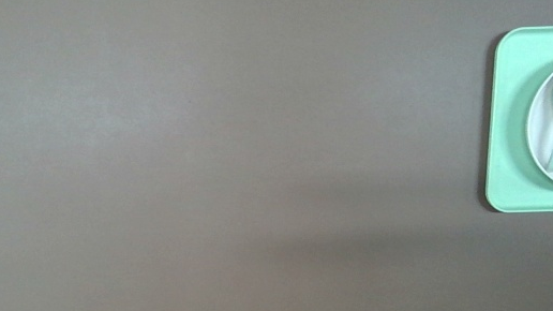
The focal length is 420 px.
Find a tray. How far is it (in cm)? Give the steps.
Pixel: (510, 124)
Edge pixels: (522, 28), (522, 211)
Size in the image = 211 − 28 = 183 px
Actual size ≈ 26.6 cm
Depth = focal length × actual size ÷ size in the image = 420 × 26.6 ÷ 183 = 61.0 cm
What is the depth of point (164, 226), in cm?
64.2
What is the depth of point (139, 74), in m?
0.610
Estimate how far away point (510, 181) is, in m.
0.617
